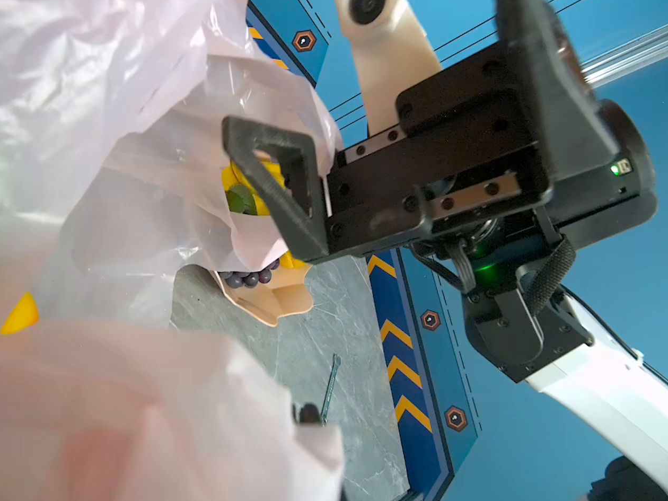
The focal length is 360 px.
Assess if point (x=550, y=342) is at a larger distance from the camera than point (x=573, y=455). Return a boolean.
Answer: false
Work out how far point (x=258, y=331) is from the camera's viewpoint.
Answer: The camera is separated from point (x=258, y=331) by 46.2 cm.
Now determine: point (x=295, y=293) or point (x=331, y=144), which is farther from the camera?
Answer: Between point (x=295, y=293) and point (x=331, y=144), the more distant from the lens is point (x=295, y=293).
